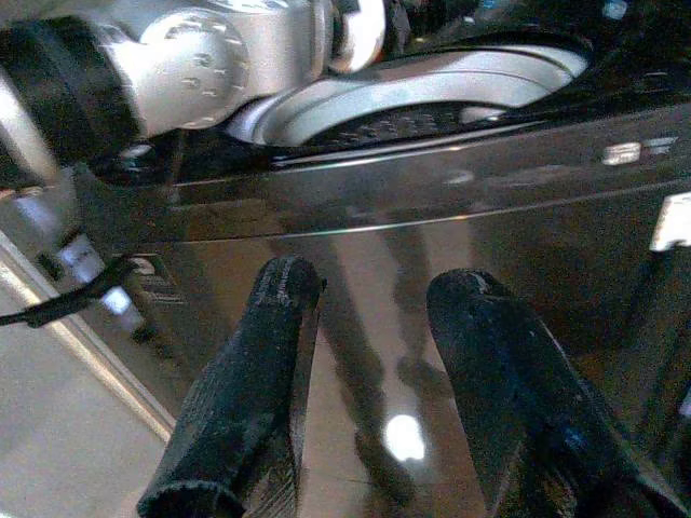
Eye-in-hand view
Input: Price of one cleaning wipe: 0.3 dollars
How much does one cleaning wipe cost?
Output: 0.3 dollars
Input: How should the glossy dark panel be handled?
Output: Touch it gently and avoid dragging anything hard across it, since a glossy surface can scratch.
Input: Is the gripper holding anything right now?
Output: No, its two fingers are apart with nothing between them.
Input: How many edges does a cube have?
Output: 12 edges
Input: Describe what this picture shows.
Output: Two dark gripper fingers point toward a glossy, reflective dark surface, with a curved silvery part set in a black recess above it and a white and black jointed piece at the upper left.
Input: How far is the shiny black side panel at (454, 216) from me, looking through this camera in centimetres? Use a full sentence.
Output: The picture puts the shiny black side panel at (454, 216) at a depth of 31.4 centimetres.
